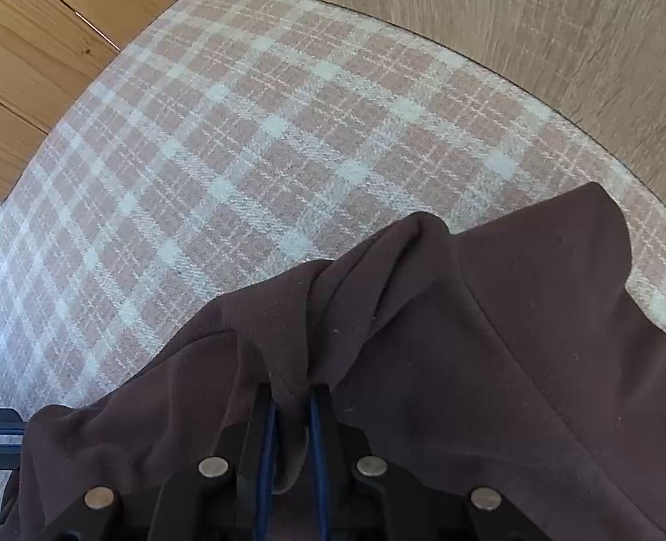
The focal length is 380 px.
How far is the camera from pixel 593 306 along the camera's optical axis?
11.1 centimetres

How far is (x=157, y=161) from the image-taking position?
0.173 metres

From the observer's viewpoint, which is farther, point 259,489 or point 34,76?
point 34,76

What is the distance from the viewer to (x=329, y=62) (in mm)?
164

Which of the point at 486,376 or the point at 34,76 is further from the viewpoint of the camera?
the point at 34,76

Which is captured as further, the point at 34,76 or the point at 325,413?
the point at 34,76

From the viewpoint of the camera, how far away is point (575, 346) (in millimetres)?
110

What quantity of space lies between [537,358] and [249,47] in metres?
0.201

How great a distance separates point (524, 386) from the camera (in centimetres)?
11.2

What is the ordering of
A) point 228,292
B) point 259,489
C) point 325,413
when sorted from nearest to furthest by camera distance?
point 259,489, point 325,413, point 228,292

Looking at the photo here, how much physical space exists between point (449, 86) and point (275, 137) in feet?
0.270

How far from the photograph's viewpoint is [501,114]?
14.2cm

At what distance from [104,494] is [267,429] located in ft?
0.156

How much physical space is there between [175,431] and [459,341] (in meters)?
0.117

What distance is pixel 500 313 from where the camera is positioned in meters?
0.119

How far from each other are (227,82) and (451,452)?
0.199 meters

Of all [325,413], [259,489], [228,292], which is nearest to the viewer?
[259,489]

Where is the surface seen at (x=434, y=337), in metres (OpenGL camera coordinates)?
(0.035, -0.023, -0.125)

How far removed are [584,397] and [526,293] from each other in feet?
0.142

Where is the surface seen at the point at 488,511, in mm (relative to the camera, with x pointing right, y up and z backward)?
(34, -49, -62)

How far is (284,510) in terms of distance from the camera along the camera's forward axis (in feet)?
0.402

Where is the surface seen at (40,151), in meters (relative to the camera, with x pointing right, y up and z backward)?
(-0.214, 0.096, -0.208)

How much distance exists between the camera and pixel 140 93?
0.627ft
